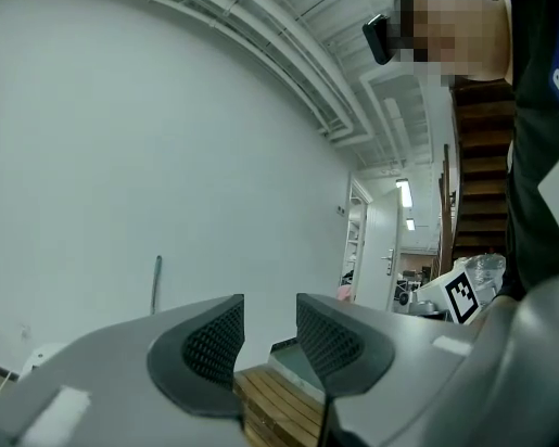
Which is more close to camera, point (182, 203) or point (278, 337)? point (182, 203)
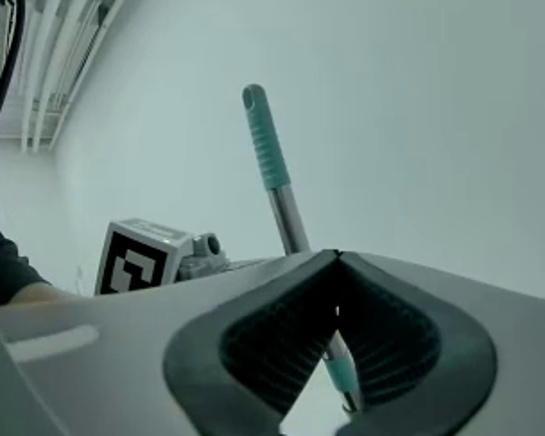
Which is more close to camera, point (490, 250) or point (133, 36)? point (490, 250)
